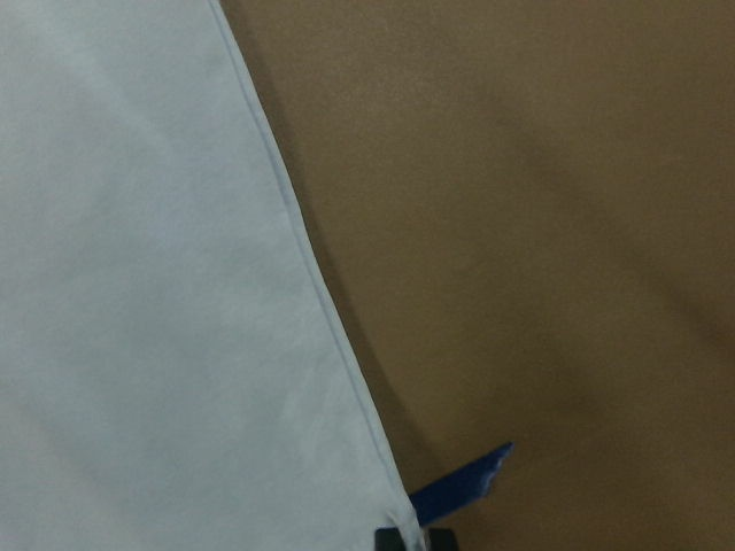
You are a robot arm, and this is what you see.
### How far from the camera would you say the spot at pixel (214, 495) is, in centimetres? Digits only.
17.1

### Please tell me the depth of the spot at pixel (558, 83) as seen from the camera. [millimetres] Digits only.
177

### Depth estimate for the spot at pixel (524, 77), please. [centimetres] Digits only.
17.9

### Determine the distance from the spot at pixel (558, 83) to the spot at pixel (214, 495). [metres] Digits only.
0.176

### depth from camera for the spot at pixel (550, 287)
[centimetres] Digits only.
16.7

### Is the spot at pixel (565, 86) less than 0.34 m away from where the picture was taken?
yes

